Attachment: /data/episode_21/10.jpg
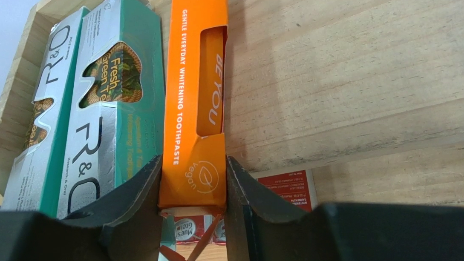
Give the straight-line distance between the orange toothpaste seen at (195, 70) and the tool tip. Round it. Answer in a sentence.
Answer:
I'd put it at 5 centimeters.
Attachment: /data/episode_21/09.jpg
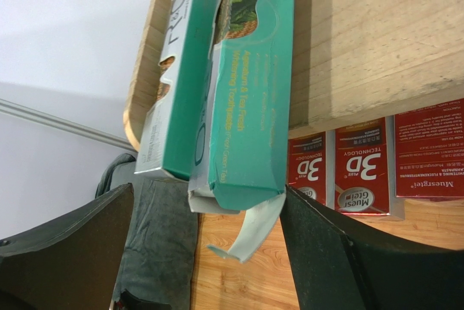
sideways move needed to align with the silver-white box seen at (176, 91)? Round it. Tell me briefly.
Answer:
Roughly 2 centimeters to the left.
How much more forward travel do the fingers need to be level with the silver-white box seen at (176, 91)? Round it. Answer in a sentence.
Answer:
It's 9 centimeters.
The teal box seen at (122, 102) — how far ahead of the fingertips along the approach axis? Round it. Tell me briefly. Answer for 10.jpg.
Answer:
About 4 centimeters.
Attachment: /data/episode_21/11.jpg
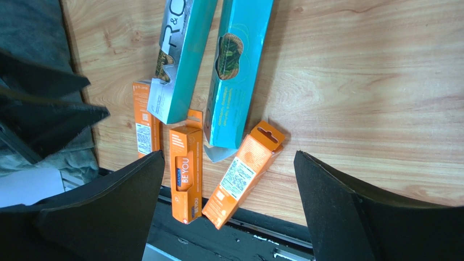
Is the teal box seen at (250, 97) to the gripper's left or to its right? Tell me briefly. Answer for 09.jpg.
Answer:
Right for the teal box seen at (250, 97).
